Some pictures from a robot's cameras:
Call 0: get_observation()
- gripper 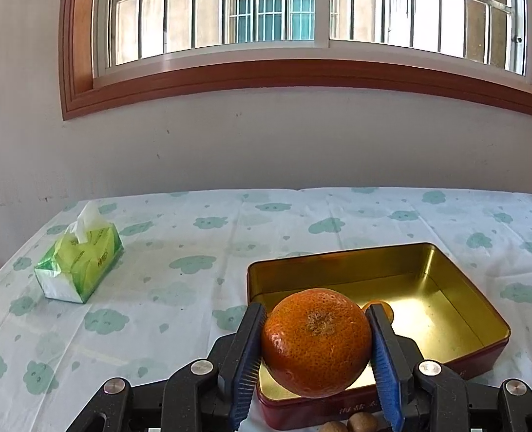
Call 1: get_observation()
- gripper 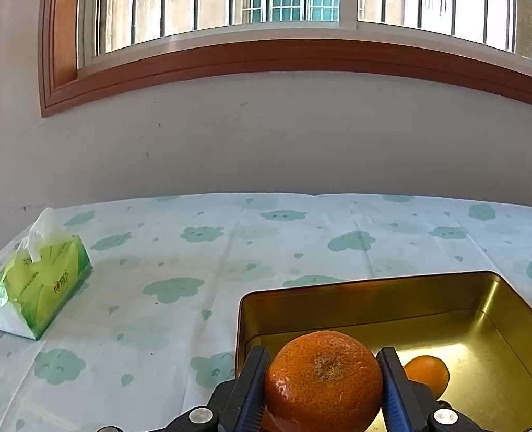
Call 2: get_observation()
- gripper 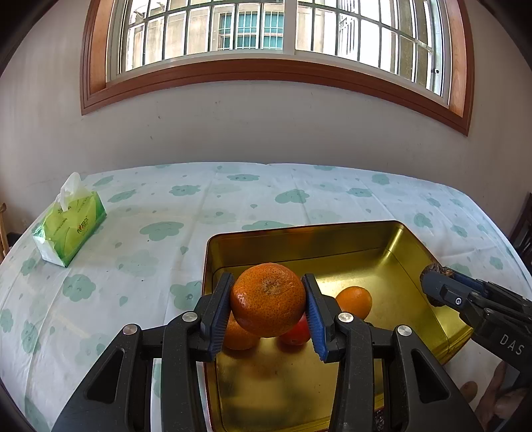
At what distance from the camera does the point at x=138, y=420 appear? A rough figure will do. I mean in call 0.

Maybe 0.07 m.

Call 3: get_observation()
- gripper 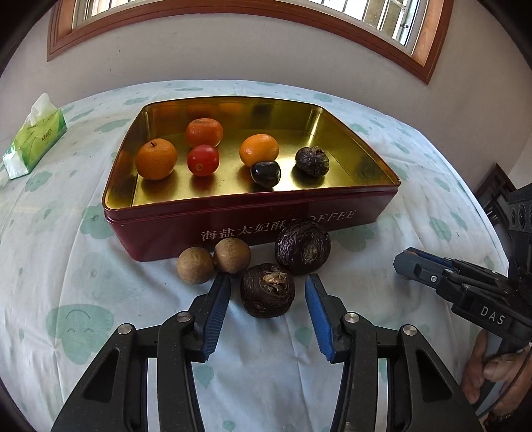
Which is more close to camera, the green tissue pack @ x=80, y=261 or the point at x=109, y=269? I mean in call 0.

The green tissue pack @ x=80, y=261 is in front.

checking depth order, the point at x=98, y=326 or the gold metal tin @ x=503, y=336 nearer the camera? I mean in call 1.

The gold metal tin @ x=503, y=336 sits closer.

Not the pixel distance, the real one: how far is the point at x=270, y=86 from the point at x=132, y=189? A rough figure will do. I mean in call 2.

It comes to 0.45 m.

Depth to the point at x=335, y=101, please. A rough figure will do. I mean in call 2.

About 0.50 m from the camera.

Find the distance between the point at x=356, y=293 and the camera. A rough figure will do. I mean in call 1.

It's roughly 0.25 m from the lens.

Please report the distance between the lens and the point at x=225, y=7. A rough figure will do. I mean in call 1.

I'd say 0.75 m.

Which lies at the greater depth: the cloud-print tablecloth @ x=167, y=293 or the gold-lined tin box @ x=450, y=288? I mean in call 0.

It would be the cloud-print tablecloth.

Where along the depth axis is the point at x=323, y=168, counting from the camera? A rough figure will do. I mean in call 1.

The point at x=323, y=168 sits about 0.66 m away.

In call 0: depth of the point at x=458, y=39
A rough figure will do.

It's about 0.72 m away.

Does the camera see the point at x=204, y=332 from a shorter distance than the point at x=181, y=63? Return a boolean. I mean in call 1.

True

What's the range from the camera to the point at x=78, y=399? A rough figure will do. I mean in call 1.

About 0.20 m.

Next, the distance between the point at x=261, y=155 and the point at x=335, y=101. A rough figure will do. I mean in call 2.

That's roughly 0.28 m.

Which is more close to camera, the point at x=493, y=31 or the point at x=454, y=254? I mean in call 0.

That would be the point at x=454, y=254.

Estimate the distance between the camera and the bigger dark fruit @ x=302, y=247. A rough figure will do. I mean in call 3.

That's 0.13 m.

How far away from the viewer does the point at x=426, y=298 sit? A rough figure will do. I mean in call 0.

0.32 m from the camera.

